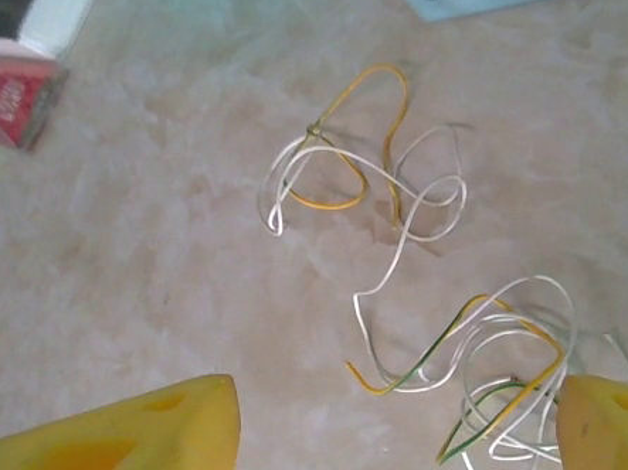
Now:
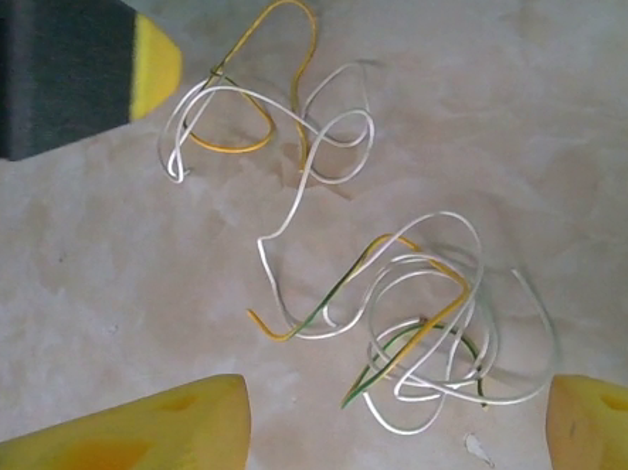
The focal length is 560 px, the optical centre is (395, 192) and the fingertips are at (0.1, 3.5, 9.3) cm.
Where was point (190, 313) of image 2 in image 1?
[285, 360]
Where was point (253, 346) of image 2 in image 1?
[345, 395]
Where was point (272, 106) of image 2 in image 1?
[366, 166]
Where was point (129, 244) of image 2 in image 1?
[229, 290]
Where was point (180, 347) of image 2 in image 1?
[276, 392]
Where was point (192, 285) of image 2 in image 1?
[287, 332]
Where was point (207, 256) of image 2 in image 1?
[302, 305]
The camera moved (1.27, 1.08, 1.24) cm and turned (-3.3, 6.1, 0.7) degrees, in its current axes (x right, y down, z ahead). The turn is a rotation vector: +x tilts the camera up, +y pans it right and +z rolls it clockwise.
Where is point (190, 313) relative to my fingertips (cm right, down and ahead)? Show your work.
In image 1: (285, 360)
Lens distortion: small
With the camera's turn undone = (285, 360) rotated by (3.3, -6.1, -0.7) degrees = (226, 331)
Shift in x = 226 - 190 = 36 px
Pixels from centre = 226 - 395 = -169 px
Depth = (focal length * move right - pixels from centre * move ahead) / shift = (560 * 1.27 - (-169) * 1.24) / 36 = (711.2 - (-209.56)) / 36 = 920.76 / 36 = 25.6 cm
Right of the camera = (x - centre x) * depth / focal length = (190 - 395) * 25.6 / 560 = -9.4 cm
Down from the camera = (y - centre y) * depth / focal length = (313 - 192) * 25.6 / 560 = 5.5 cm
Offset = (right, down, depth) - fingertips = (-9.4, 5.5, 25.6) - (0.1, 3.5, 9.3) = (-9.5, 2.0, 16.3) cm
Would closing now pinch that exact spot? no
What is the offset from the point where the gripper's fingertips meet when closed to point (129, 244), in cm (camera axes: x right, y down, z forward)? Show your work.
In image 1: (229, 290)
Lens distortion: small
With the camera's turn undone = (229, 290) rotated by (3.3, -6.1, -0.7) degrees = (165, 263)
Shift in x = 165 - 129 = 36 px
Pixels from centre = 165 - 395 = -230 px
Depth = (focal length * move right - pixels from centre * move ahead) / shift = (560 * 1.27 - (-230) * 1.24) / 36 = (711.2 - (-285.2)) / 36 = 996.4 / 36 = 27.7 cm
Right of the camera = (x - centre x) * depth / focal length = (129 - 395) * 27.7 / 560 = -13.2 cm
Down from the camera = (y - centre y) * depth / focal length = (244 - 192) * 27.7 / 560 = 2.6 cm
Offset = (right, down, depth) - fingertips = (-13.2, 2.6, 27.7) - (0.1, 3.5, 9.3) = (-13.3, -0.9, 18.4) cm
Would closing now pinch that exact spot? no
